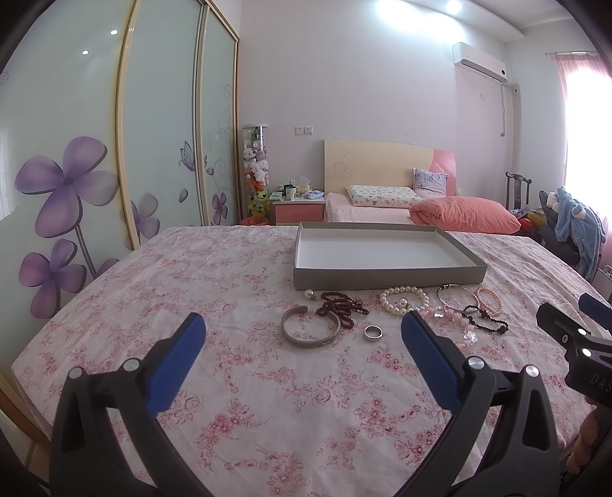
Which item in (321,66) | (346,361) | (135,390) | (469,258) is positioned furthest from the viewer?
(321,66)

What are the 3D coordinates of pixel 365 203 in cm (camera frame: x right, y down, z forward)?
(49.8, -37.4, 189.9)

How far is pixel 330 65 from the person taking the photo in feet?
6.080

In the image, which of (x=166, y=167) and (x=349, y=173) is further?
(x=349, y=173)

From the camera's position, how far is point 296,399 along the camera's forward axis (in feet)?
0.568

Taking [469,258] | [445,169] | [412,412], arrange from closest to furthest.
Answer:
[412,412] → [469,258] → [445,169]

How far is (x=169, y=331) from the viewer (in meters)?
0.239

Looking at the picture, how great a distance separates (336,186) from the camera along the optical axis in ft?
7.463

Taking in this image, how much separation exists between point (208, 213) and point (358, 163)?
1477mm

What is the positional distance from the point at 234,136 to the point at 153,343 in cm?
231.3

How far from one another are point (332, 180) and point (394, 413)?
2.261 metres

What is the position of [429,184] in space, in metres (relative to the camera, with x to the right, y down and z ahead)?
(1.244, -0.652, 2.091)

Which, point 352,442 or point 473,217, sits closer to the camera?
point 352,442

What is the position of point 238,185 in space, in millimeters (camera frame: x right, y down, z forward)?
(-699, -656, 2332)

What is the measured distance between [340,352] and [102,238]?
0.885 metres

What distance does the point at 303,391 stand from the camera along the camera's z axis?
181 mm

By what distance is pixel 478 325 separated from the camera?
235 millimetres

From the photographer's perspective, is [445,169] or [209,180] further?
[445,169]

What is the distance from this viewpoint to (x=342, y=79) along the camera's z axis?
1.916 m

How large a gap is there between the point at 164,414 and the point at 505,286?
51.9cm

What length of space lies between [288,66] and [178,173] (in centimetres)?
164.6

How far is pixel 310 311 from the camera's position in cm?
28.8

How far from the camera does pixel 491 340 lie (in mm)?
207
